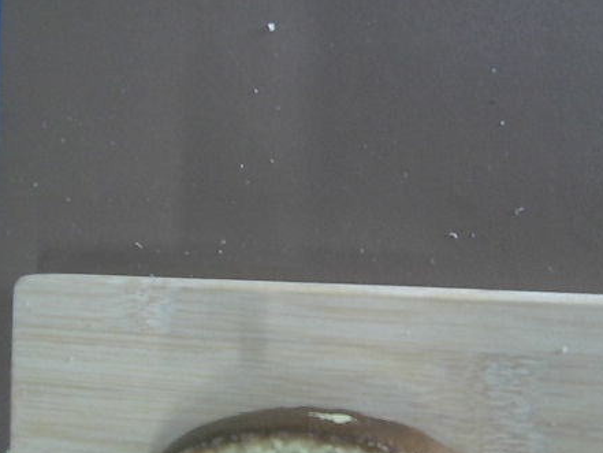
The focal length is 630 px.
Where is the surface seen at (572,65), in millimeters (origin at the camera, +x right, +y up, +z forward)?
(84, 50, 191)

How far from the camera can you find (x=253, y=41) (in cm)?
21.7

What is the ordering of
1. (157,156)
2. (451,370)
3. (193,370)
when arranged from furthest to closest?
(157,156)
(193,370)
(451,370)

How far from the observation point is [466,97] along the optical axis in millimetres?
199

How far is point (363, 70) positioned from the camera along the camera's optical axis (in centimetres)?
20.7

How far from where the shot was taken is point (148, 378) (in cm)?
20.8

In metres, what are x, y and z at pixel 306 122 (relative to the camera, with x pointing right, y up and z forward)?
(0.002, 0.035, 0.212)

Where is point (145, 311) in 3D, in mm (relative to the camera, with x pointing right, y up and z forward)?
(-50, -27, 208)

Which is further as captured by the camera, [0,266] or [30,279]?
[0,266]

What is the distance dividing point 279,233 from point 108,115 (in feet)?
0.25

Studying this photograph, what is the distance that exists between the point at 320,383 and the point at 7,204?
135 mm

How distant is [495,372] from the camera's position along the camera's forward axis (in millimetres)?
181

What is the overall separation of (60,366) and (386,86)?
0.14 meters

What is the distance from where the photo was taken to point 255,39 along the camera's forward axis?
8.53 inches

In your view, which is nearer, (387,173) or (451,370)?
(451,370)

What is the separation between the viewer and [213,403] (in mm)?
202

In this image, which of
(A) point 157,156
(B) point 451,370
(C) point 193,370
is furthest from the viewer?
(A) point 157,156

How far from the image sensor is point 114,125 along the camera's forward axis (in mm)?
230

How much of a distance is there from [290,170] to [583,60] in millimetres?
99

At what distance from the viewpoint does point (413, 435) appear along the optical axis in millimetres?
179

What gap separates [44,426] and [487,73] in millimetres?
186

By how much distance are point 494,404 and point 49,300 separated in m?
0.15

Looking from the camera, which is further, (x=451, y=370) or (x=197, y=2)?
(x=197, y=2)
